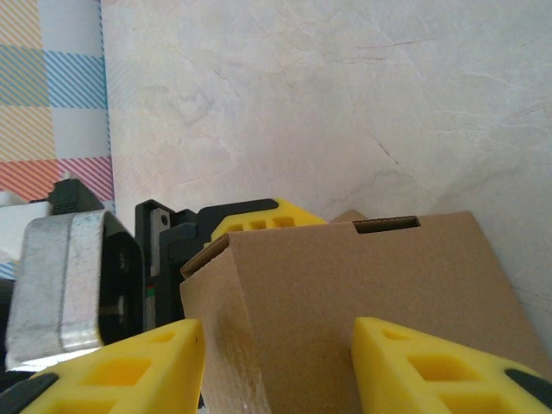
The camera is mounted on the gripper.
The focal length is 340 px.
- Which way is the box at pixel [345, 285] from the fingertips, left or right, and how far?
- right: 2.0 centimeters
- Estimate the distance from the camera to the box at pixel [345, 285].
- ~9.8 centimeters
